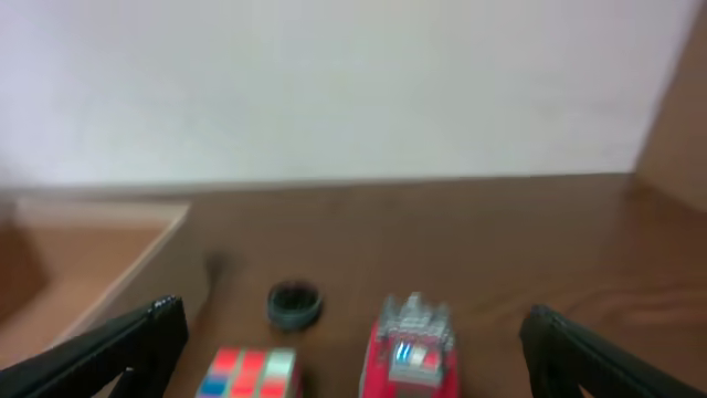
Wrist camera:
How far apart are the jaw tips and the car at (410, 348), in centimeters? 13.9 cm in a straight line.
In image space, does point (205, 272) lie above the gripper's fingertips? Yes.
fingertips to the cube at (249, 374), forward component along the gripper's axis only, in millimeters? Approx. 89 mm.
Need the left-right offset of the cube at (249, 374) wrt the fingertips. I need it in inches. Approximately 2.6 in left.
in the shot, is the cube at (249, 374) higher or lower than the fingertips In the shot, the cube at (249, 374) appears lower than the fingertips.
